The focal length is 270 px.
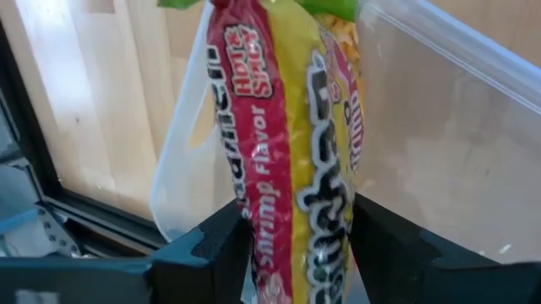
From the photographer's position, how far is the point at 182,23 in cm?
18.0

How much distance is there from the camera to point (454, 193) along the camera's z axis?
15.3 cm

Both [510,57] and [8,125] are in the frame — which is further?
[8,125]

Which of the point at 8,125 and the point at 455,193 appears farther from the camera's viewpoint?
the point at 8,125

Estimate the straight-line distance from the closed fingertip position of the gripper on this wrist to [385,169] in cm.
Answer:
7.9

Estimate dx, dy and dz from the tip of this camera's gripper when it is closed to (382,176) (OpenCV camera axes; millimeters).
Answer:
(57, -5, 57)

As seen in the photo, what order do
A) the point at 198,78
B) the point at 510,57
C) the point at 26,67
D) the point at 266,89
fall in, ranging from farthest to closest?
1. the point at 26,67
2. the point at 198,78
3. the point at 510,57
4. the point at 266,89

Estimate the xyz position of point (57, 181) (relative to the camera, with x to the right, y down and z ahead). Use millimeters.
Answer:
(-259, 33, 326)

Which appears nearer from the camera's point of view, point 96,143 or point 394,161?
point 394,161

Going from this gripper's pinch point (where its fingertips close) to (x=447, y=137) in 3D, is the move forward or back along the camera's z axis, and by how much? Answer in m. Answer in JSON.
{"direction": "forward", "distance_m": 0.034}

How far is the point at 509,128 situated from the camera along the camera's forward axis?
13.1cm

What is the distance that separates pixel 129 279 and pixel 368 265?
2.79 inches

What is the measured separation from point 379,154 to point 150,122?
7.08 inches

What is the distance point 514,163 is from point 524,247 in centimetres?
5.1

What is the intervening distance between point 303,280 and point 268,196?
0.088 ft

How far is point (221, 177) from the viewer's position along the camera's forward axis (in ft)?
0.718

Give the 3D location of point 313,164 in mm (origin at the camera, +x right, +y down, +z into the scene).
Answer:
(10, 2, 68)

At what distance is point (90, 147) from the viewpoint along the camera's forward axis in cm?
27.4

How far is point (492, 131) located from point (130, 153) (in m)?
0.268

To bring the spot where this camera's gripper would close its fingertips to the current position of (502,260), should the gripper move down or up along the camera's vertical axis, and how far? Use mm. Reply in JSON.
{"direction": "down", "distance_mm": 42}

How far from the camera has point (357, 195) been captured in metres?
0.102

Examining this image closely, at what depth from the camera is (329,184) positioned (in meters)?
0.071

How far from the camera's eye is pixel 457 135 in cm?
14.1

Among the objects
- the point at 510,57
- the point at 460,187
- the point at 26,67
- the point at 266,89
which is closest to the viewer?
the point at 266,89

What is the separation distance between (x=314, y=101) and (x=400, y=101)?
0.101 metres

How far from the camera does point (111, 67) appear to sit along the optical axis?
8.73 inches

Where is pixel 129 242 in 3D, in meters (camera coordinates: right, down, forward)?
(-0.157, 0.097, 0.298)
